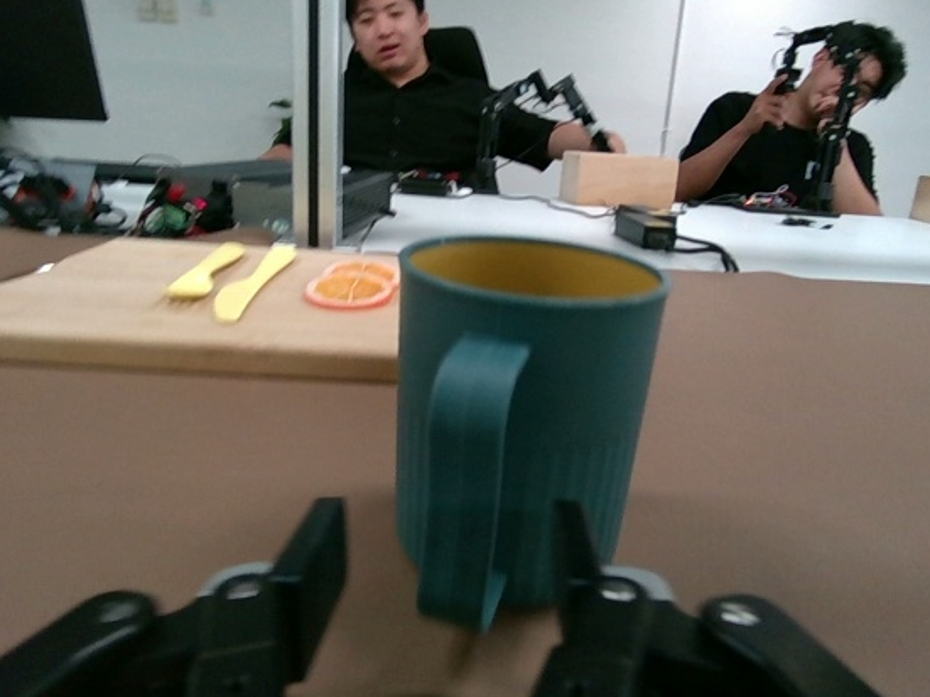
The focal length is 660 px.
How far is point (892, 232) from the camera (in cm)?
115.7
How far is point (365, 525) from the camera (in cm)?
22.7
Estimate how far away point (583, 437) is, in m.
0.173
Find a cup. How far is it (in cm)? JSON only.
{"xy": [529, 336], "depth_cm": 16.0}
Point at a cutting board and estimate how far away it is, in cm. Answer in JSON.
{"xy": [98, 311], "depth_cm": 37.1}
